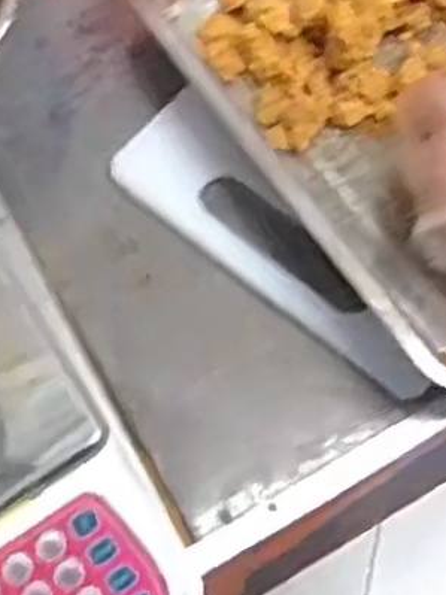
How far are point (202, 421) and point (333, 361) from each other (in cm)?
8.8

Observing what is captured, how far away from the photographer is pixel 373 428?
0.57 metres

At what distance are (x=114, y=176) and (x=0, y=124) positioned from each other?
0.288 feet

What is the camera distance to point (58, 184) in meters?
0.63

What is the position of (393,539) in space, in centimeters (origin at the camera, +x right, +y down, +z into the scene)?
(23.8, 33.6, 134.2)

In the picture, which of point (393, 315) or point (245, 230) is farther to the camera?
point (245, 230)

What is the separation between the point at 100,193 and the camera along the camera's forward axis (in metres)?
0.63

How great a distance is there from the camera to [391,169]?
2.004 ft

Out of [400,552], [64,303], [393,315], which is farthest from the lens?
[400,552]

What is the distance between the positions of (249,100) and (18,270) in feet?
0.62

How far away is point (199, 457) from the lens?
0.57m

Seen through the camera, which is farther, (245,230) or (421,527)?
(421,527)

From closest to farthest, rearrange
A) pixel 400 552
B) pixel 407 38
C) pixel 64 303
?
pixel 64 303 < pixel 407 38 < pixel 400 552

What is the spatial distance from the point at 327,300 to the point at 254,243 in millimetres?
60

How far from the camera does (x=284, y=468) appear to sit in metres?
0.56

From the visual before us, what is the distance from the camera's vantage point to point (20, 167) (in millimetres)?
631

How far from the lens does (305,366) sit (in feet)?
1.93

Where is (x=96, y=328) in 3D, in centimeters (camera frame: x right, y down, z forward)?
(-7.6, 1.9, 58.7)

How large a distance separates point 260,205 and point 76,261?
0.12m

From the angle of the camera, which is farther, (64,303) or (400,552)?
(400,552)

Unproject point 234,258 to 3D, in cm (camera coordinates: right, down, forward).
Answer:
(0.8, -2.5, 61.1)

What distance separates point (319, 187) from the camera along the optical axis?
0.62m

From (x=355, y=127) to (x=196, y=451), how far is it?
235mm
